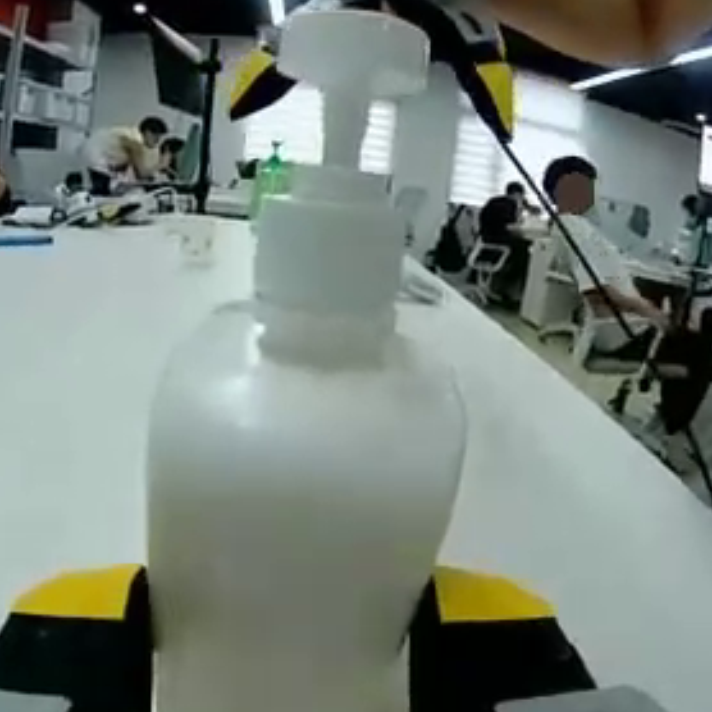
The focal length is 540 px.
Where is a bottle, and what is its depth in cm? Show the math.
Position in the image: (308, 428)
Edge pixels: (149, 439), (451, 499)
Apparent span = √((451 − 149)² + (499 − 439)²) = 308 px
Physical span ≈ 5.3 cm
Distance = focal length × physical span / apparent span = 540 × 5.3 / 308 = 9.3 cm
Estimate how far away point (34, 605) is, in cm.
8.6
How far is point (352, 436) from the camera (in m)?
0.085
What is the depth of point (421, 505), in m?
0.085
